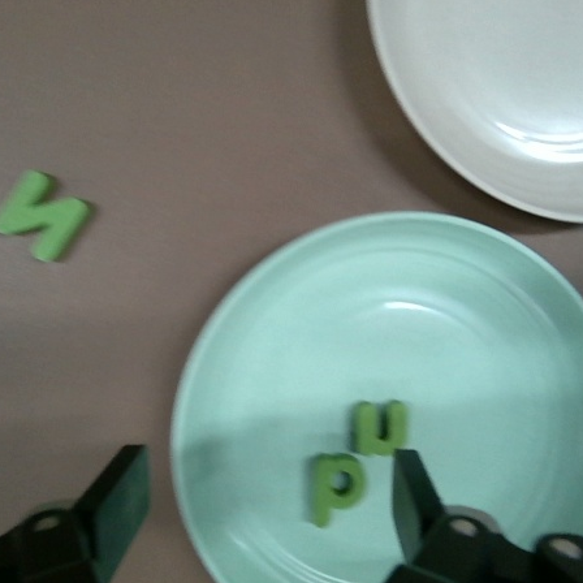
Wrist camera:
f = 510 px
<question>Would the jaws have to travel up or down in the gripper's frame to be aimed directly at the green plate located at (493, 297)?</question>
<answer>Up.</answer>
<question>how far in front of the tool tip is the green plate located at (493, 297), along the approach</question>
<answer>76 millimeters.</answer>
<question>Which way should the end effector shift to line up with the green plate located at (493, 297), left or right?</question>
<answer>Right.</answer>
